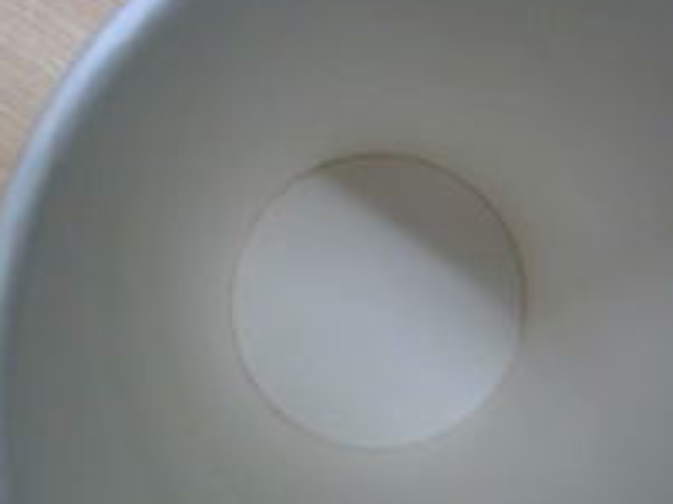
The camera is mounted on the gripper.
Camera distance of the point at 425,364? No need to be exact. around 0.14m
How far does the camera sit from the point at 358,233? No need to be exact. around 0.14m
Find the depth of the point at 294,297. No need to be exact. around 0.14m
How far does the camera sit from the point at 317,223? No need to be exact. around 0.14m
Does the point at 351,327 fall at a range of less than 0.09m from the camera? no
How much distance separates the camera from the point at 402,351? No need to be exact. around 0.14m
